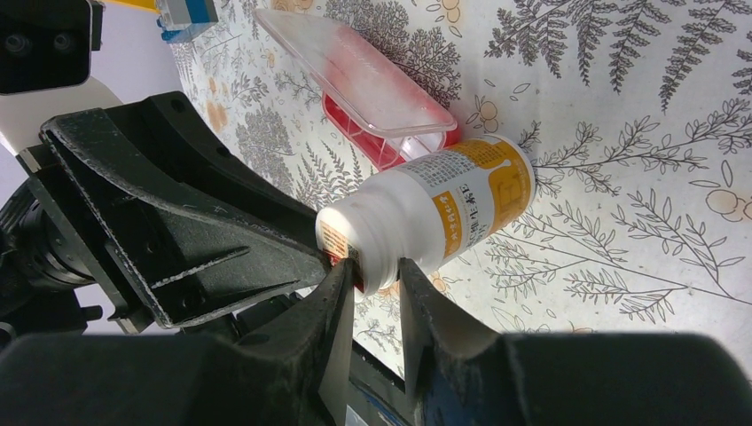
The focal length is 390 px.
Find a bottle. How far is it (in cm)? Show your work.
Location: (429, 206)
Opposite edges: (408, 162), (446, 262)
Apparent size = sqrt((446 - 408)^2 + (262 - 162)^2) = 107 px
True size: about 4.6 cm
Depth = focal length * true size / apparent size = 390 * 4.6 / 107 = 16.8 cm
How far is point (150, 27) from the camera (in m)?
0.641
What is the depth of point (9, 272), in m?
0.211
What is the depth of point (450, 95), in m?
0.217
